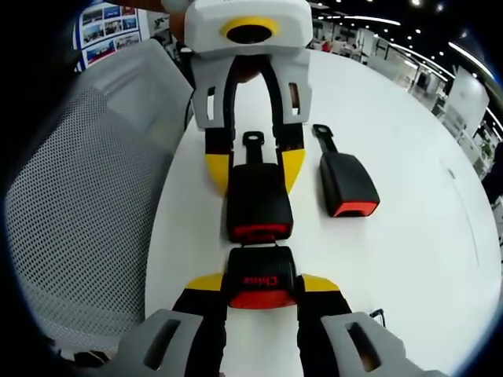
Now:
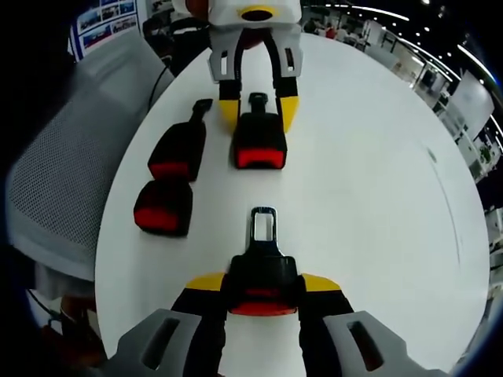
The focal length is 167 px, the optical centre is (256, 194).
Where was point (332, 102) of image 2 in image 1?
[373, 132]
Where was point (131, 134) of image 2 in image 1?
[161, 165]
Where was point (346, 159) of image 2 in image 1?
[400, 194]
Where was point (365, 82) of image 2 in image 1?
[385, 103]
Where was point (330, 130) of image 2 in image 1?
[382, 165]
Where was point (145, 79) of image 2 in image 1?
[170, 98]
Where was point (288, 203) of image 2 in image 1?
[371, 245]
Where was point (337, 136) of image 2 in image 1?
[388, 170]
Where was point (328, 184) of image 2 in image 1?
[394, 221]
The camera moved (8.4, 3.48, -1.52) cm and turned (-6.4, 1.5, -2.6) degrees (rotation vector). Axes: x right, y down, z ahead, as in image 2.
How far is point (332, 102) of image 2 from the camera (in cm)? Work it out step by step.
Same point in image 1: (373, 132)
Lens distortion: too large to triangulate
Estimated depth ≈ 25.8 cm
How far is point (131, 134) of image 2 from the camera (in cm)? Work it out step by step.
Same point in image 1: (161, 165)
Lens distortion: too large to triangulate
Estimated depth ≈ 23.7 cm
